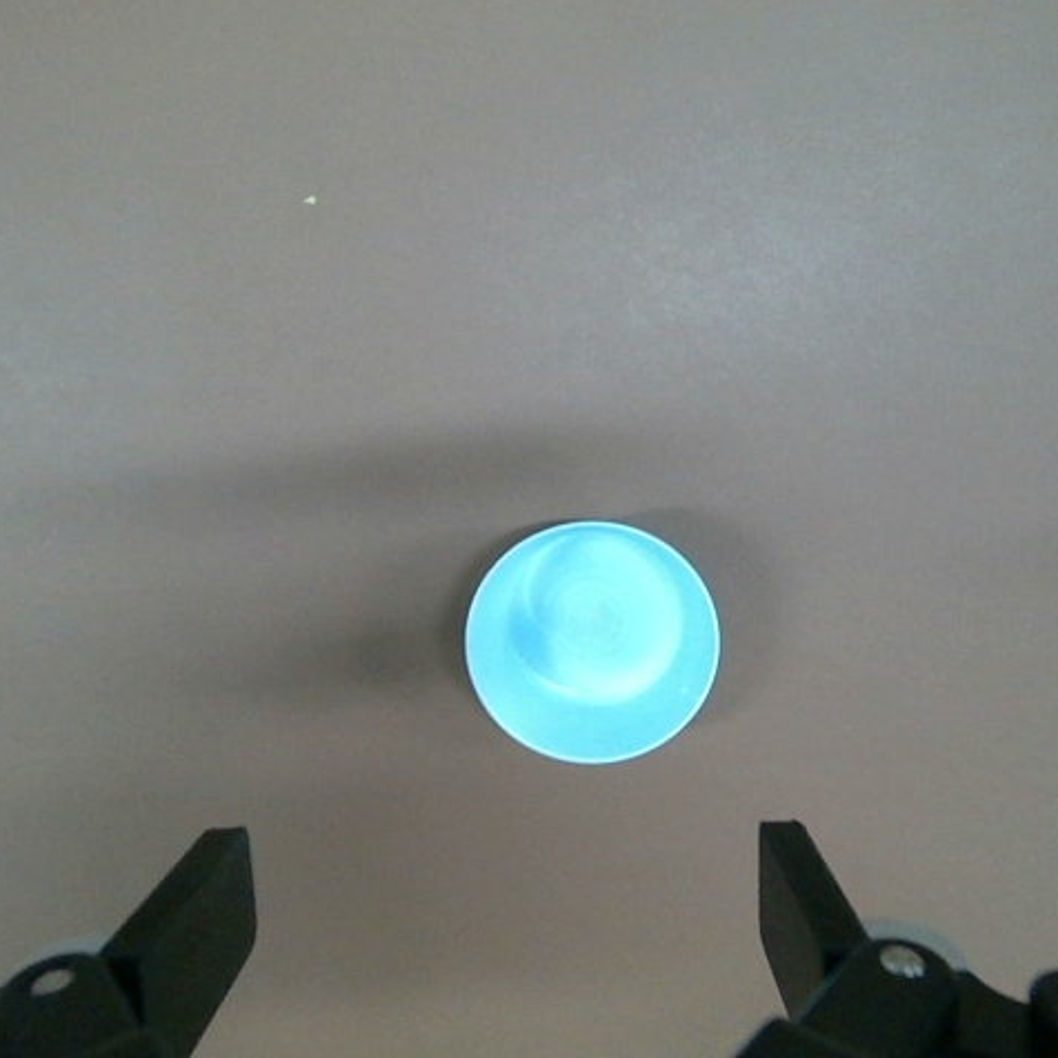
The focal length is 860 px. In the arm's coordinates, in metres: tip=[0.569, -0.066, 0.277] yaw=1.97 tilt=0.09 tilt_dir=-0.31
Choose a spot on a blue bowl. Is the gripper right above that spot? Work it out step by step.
Blue bowl: pixel (592, 639)
Going straight down, the gripper lands at: (567, 545)
Offset right in the image: about 0.013 m
Offset up in the image: about -0.050 m
Image right, in the arm's axes = (cos(yaw), sin(yaw)) = (cos(1.97), sin(1.97)) = (-0.389, 0.921)
Image up, in the arm's axes = (-sin(yaw), cos(yaw)) = (-0.921, -0.389)
Move = offset right * image right + offset up * image up = 0.013 * (-0.389, 0.921) + (-0.050) * (-0.921, -0.389) = (0.041, 0.031) m
New position = tip + move = (0.569, -0.066) + (0.041, 0.031) = (0.610, -0.035) m
Distance to move = sqrt(0.041^2 + 0.031^2) = 0.051 m
Lined up (within 0.02 m)? 0.051 >= 0.02, so no
